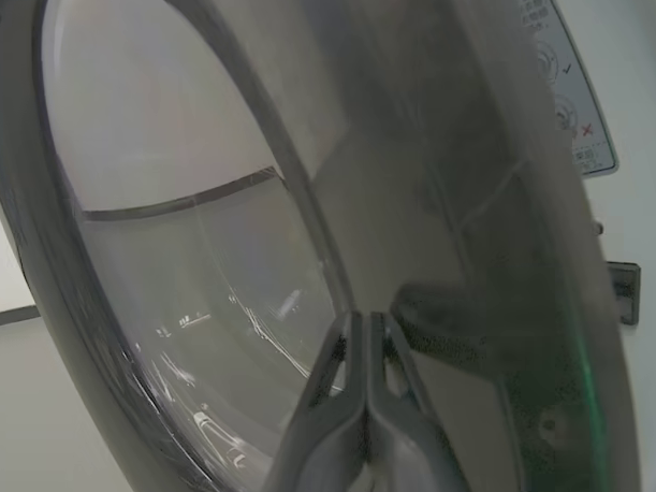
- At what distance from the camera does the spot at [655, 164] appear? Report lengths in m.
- Its depth is about 0.120m.
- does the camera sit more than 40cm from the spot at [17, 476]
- yes
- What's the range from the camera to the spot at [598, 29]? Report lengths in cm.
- That's 11.8cm.
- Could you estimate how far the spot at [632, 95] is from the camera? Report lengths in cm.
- Maybe 11.9cm.
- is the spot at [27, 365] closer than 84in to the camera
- yes
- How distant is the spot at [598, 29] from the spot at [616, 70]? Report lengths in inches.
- approx 0.4in
